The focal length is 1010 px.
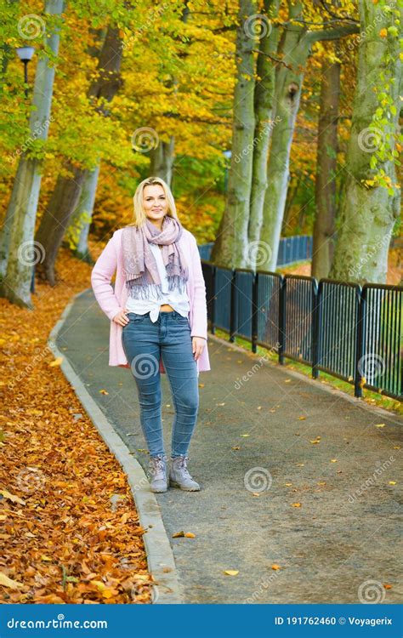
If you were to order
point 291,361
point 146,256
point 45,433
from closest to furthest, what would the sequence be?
point 146,256 < point 45,433 < point 291,361

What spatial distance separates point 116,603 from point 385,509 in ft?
7.56

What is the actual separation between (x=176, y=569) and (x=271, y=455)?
117 inches

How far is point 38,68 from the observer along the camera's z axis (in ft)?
65.4

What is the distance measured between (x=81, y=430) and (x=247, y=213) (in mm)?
11816

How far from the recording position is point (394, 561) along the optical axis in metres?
5.34

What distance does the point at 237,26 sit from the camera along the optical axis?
66.9 ft

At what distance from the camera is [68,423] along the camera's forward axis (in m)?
10.0

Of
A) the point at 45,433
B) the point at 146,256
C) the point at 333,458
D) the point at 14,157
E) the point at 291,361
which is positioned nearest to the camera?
the point at 146,256

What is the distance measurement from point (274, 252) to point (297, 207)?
1450 inches

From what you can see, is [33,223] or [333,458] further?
[33,223]

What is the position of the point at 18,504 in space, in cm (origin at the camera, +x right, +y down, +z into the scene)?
(-122, 123, 672)

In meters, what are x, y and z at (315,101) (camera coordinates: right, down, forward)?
(3.50, -6.64, 30.83)

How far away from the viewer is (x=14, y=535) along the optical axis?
5.91 metres

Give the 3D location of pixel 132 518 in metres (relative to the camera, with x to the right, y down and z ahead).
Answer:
(-0.44, 1.26, 6.38)

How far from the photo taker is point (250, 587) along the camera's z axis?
4.94 m

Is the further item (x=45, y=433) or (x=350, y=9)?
(x=350, y=9)

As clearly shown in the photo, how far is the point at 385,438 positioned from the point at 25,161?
561 inches

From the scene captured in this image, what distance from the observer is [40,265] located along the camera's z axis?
3075 cm

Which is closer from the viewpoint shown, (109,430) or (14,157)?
(109,430)

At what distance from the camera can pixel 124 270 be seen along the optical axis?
6.64m

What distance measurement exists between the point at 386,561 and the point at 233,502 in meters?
1.52

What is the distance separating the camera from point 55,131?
2264cm
